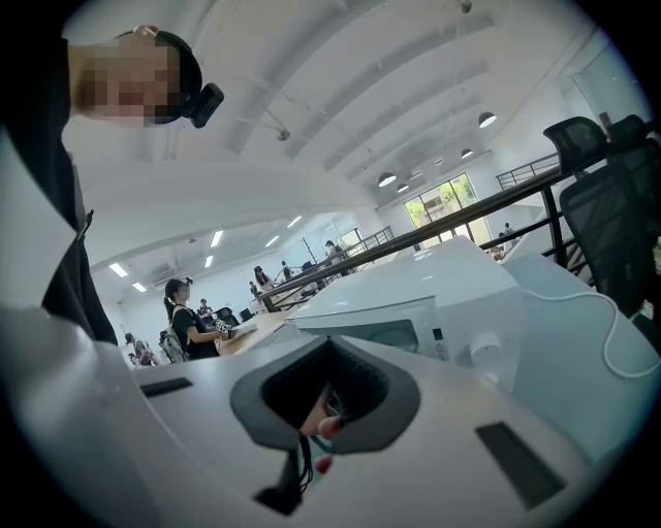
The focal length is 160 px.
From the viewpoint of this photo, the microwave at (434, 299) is 177 mm away.
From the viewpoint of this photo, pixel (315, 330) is 397 mm away.
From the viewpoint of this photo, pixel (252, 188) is 2537 mm away.
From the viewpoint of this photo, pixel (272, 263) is 5148 mm away.
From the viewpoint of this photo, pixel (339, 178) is 4888 mm away.
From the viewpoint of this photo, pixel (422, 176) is 5078 mm away.
